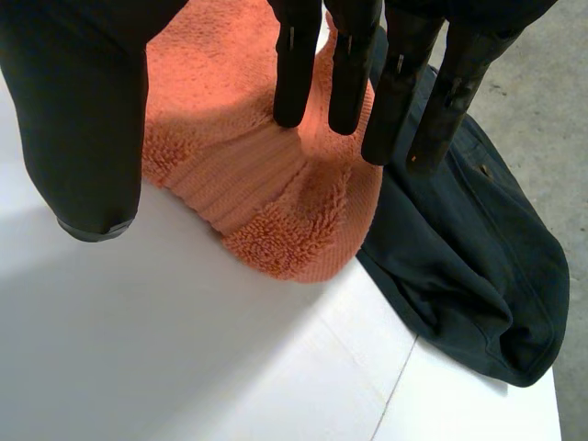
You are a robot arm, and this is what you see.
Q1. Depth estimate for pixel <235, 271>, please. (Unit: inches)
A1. around 5.9 in

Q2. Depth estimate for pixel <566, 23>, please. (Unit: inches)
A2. around 19.6 in

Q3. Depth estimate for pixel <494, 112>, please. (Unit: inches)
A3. around 22.5 in

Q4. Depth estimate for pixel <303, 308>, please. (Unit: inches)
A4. around 6.4 in

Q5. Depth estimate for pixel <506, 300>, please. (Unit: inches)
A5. around 8.4 in

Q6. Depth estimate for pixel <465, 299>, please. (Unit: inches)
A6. around 8.0 in

